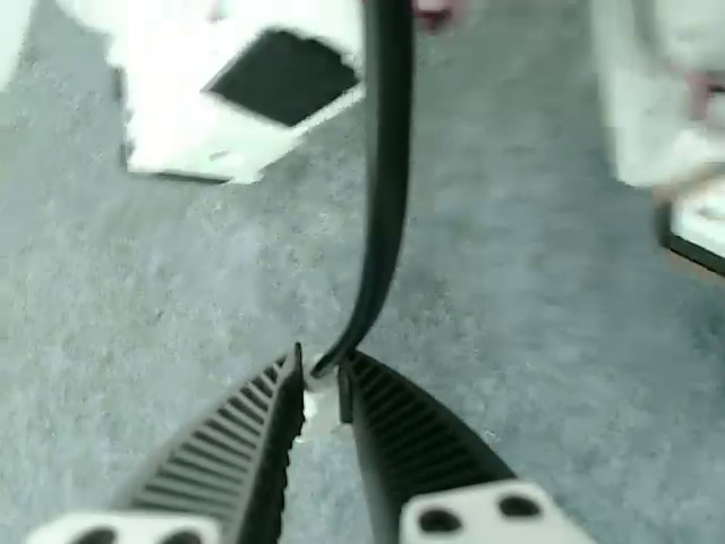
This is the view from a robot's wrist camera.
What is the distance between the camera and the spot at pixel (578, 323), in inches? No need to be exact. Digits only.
8
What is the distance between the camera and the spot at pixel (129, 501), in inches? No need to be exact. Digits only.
3
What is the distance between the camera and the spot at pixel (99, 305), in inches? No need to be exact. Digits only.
12
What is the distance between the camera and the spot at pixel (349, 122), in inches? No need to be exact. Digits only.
10
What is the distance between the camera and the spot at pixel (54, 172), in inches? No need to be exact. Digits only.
14
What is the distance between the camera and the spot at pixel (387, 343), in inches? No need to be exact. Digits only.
9
